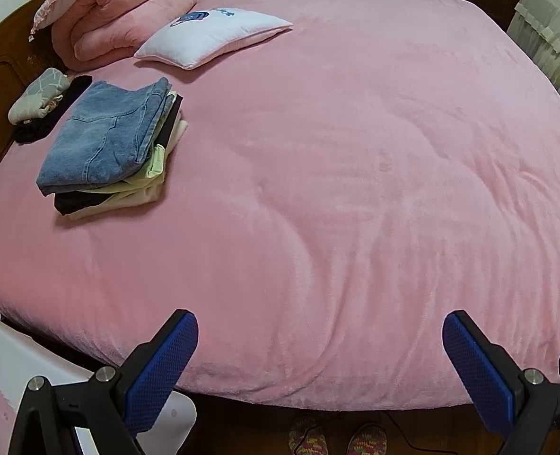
nearer to lens (the surface at (x=391, y=96) / the pink bed at pixel (x=366, y=194)):
pink bed at pixel (x=366, y=194)
white pillow position in the image:
(x=212, y=35)
the surface at (x=415, y=249) camera depth (centimetres):
40.1
